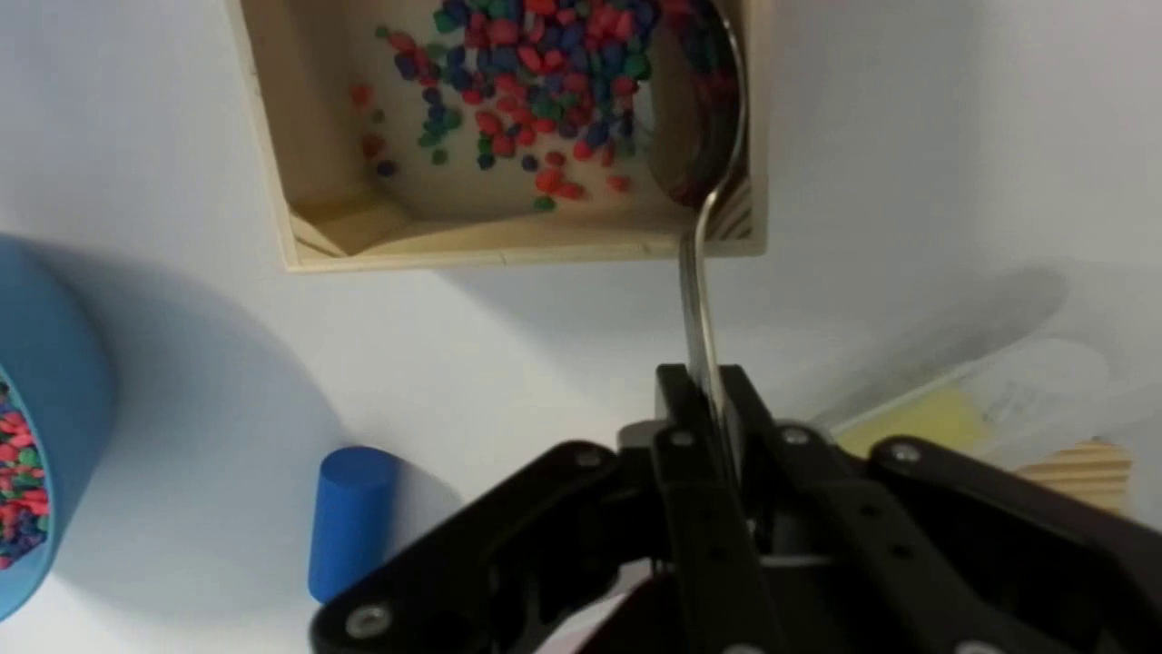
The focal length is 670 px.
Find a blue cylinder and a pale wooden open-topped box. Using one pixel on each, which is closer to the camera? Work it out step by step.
Blue cylinder: pixel (360, 469), depth ≈ 26.9 cm
Pale wooden open-topped box: pixel (449, 216), depth ≈ 23.9 cm
Compare the depths: 23.9 < 26.9
Closer to the camera: pale wooden open-topped box
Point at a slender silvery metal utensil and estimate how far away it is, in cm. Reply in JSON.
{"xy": [695, 55], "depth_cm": 20.8}
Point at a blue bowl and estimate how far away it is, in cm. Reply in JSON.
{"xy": [54, 361], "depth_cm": 23.0}
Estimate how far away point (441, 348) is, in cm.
26.3
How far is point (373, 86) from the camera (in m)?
0.23
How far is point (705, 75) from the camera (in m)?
0.21
